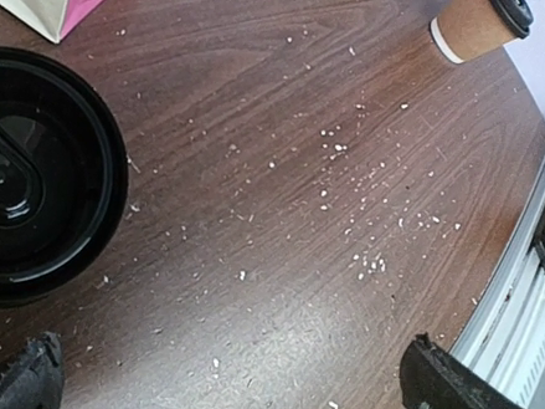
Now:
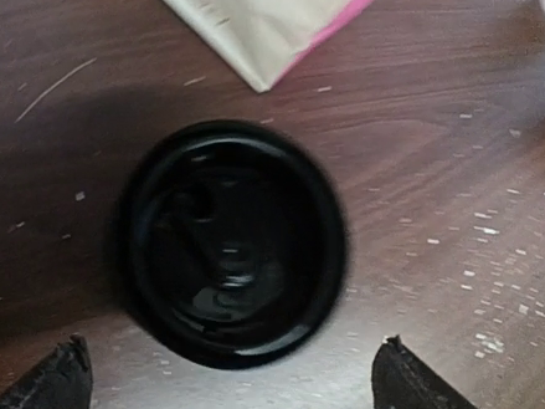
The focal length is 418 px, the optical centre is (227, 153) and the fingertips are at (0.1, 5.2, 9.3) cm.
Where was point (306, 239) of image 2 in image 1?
[81, 156]
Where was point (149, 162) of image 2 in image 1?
out of view
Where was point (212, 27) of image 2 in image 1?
out of view
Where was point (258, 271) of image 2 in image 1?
[38, 197]
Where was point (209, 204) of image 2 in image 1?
out of view
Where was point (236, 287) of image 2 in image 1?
[17, 217]
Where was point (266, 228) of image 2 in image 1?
[41, 153]
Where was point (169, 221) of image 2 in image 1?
out of view
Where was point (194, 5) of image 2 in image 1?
out of view
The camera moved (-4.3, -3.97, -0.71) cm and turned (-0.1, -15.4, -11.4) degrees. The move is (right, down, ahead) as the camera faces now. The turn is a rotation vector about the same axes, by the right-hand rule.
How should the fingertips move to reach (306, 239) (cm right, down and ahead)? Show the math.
In image 1: (81, 156)
Lens distortion: small
Corrected for the turn = (81, 156) rotated by (0.1, 15.4, 11.4) degrees = (200, 139)
Disparity in x = 200 - 306 = -106 px
Pixels from centre = 200 - 227 = -27 px
Depth = (focal length * move right - pixels from centre * move ahead) / disparity = (418 * (-4.3) - (-27) * (-0.71)) / (-106) = (-1797.4 - 19.17) / (-106) = -1816.57 / (-106) = 17.1 cm
Right of the camera = (x - centre x) * depth / focal length = (306 - 227) * 17.1 / 418 = 3.2 cm
Down from the camera = (y - centre y) * depth / focal length = (239 - 153) * 17.1 / 418 = 3.5 cm
From the fingertips = (right, down, depth) - fingertips = (3.2, 3.5, 17.1) - (0.1, 5.2, 9.3) = (3.1, -1.7, 7.8) cm
Between the fingers? no
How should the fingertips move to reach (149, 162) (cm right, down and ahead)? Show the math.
In image 1: out of view, so can't triangulate
Estimated depth ≈ 14.0 cm
Right of the camera = (x - centre x) * depth / focal length = (149 - 227) * 14.0 / 418 = -2.6 cm
Down from the camera = (y - centre y) * depth / focal length = (162 - 153) * 14.0 / 418 = 0.3 cm
From the fingertips = (right, down, depth) - fingertips = (-2.6, 0.3, 14.0) - (0.1, 5.2, 9.3) = (-2.7, -4.9, 4.7) cm
Between the fingers? no
